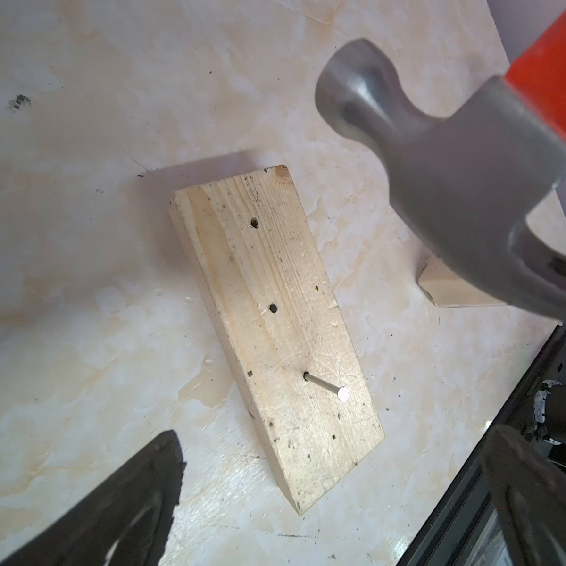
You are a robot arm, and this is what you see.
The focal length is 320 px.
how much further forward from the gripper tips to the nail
0.090 m.

